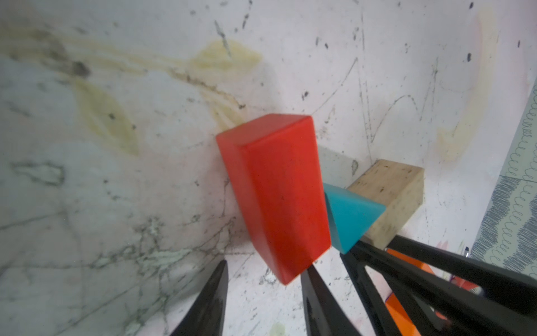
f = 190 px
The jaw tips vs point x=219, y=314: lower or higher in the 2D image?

higher

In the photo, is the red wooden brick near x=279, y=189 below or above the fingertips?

above

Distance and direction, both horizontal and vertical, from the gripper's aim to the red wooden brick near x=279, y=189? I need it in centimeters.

right by 0.5 centimetres / up by 5.1 centimetres

